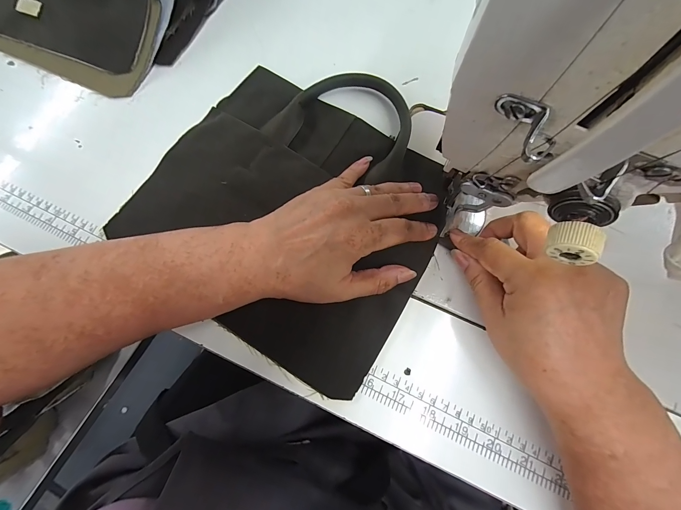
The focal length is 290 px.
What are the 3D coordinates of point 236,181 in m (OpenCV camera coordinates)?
(-0.093, -0.066, 0.258)

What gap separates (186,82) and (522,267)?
373 millimetres

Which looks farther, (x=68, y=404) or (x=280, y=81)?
(x=68, y=404)

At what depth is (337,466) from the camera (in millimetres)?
309

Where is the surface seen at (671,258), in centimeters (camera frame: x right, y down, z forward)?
(13.1, 0.1, 11.5)

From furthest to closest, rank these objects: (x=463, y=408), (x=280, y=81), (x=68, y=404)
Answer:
(x=68, y=404) > (x=280, y=81) > (x=463, y=408)

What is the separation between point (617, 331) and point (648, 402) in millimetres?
40

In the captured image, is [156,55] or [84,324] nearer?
[84,324]

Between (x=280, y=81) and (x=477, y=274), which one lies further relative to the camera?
(x=280, y=81)

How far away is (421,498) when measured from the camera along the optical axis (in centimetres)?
34.3

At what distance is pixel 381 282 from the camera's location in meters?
0.223

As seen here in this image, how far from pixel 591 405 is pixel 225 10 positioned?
1.537 ft

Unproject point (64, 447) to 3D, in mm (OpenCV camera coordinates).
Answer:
(-423, 295, 444)

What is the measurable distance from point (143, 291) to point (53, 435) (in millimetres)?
506

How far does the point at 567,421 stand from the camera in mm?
171

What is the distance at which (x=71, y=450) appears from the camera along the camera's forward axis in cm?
45.4

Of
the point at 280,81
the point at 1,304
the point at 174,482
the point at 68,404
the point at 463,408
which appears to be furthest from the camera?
the point at 68,404

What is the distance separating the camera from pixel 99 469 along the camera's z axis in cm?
30.7

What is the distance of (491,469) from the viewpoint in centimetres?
20.7

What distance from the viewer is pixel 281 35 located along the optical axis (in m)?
0.324

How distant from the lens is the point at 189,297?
189 mm

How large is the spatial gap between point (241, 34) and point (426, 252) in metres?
0.307

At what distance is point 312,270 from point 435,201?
0.127 m
